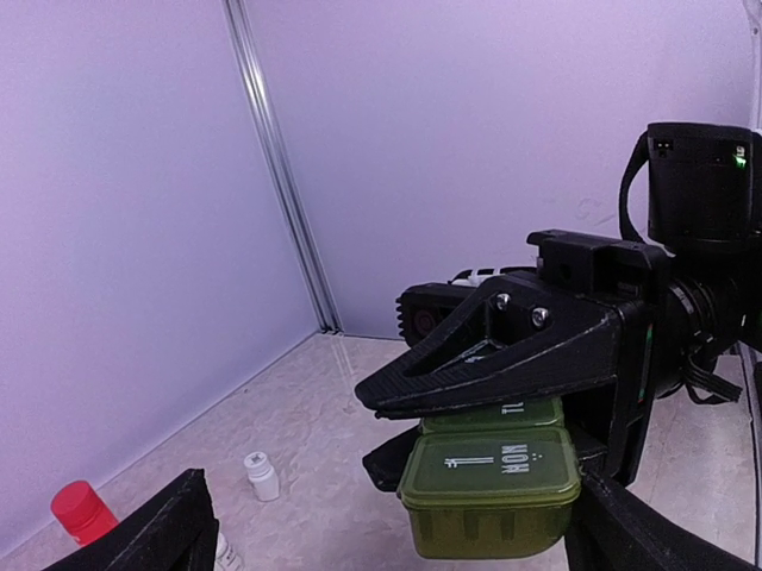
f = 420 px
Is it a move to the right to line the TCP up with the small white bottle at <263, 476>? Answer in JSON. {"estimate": false}
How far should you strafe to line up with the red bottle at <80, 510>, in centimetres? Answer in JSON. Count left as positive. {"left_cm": 27.3}
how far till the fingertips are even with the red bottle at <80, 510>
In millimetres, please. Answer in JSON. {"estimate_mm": 95}
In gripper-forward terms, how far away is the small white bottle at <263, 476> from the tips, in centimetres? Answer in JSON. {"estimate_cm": 20.1}
